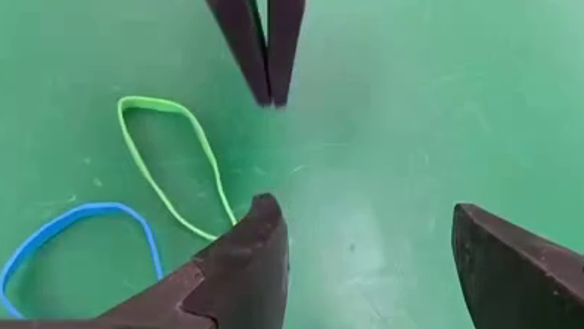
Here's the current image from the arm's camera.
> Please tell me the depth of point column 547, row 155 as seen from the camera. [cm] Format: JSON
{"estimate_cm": 22.4}
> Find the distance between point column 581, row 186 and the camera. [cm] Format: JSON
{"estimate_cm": 21.9}
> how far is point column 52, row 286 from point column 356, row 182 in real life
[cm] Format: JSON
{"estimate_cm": 12.5}
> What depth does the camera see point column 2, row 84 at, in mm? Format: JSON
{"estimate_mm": 217}
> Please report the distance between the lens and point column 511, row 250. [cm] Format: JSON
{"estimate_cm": 7.8}
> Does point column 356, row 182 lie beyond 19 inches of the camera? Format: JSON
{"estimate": false}
